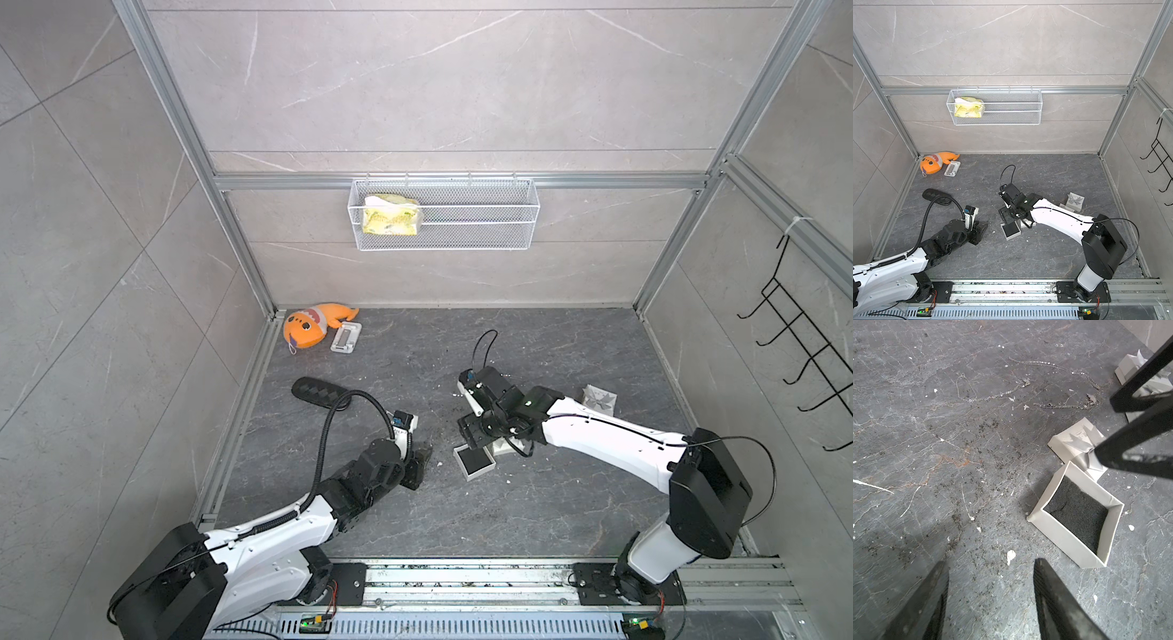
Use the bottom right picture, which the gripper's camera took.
| remaining stroke from the fingertips to the jewelry box at [1065, 537] | 64 mm |
| lateral correction for the jewelry box at [1065, 537] | right |
